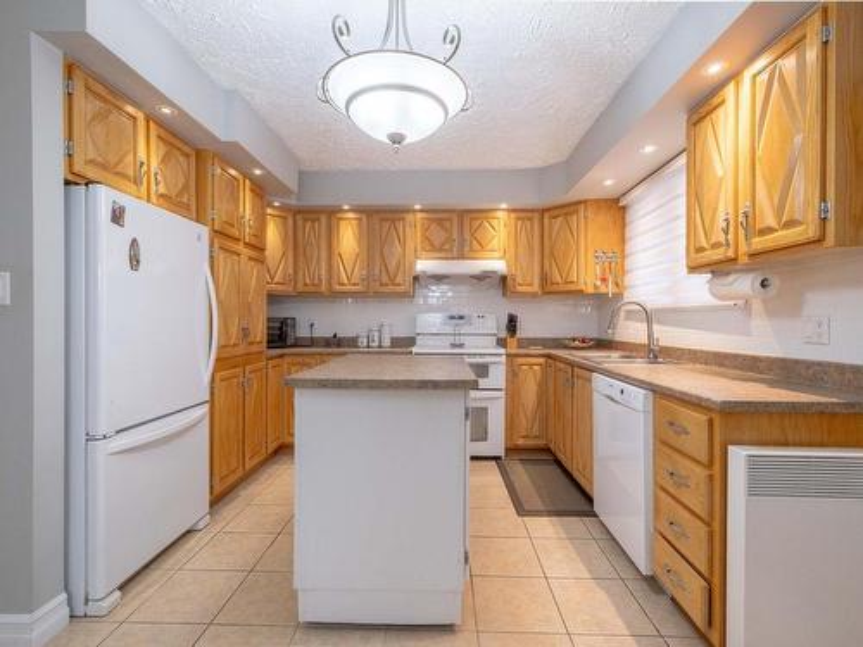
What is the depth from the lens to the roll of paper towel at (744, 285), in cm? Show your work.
Edge pixels: (707, 287), (775, 284)
Real size across the line of sight ≈ 31.7 cm
Size in the image = √((775 − 707)² + (287 − 284)²) = 68 px
Focal length ≈ 460 px
Distance = focal length × real size / size in the image = 460 × 31.7 / 68 = 214.4 cm
